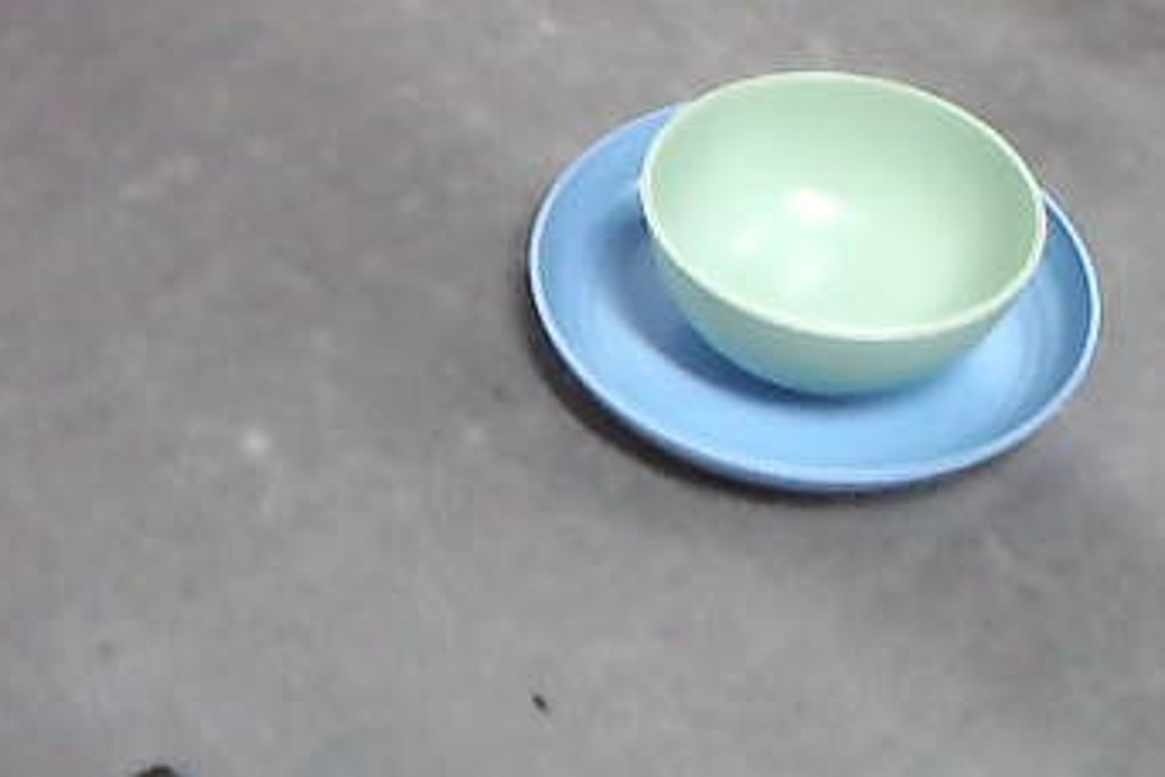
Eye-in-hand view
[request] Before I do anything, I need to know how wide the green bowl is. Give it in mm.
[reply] I'd estimate 131mm.
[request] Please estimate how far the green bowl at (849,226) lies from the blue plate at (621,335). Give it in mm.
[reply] Somewhere around 97mm.
